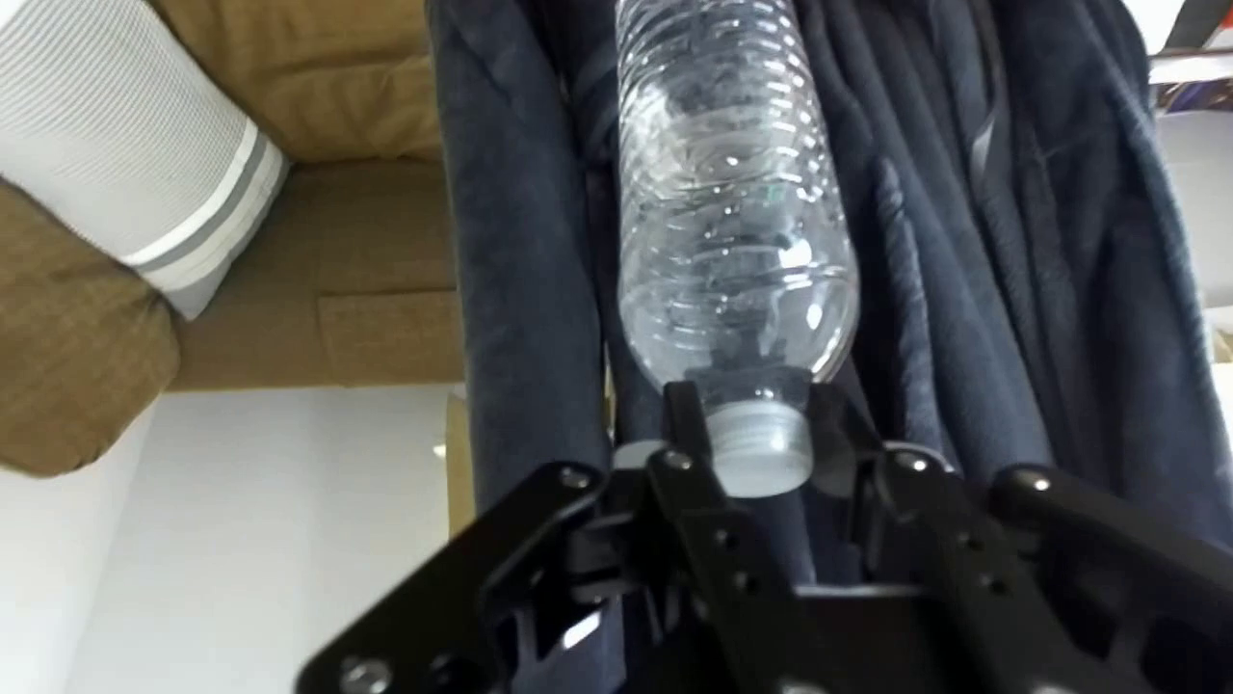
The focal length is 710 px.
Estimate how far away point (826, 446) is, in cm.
15.0
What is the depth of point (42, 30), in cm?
75.7
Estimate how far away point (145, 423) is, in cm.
152.1
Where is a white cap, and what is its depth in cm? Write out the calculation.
Location: (759, 427)
Endpoints: (753, 400), (768, 496)
Size in the image = √((768 − 753)² + (496 − 400)²) = 97 px
Real size ≈ 2.3 cm
Distance = focal length × real size ÷ size in the image = 710 × 2.3 ÷ 97 = 16.8 cm
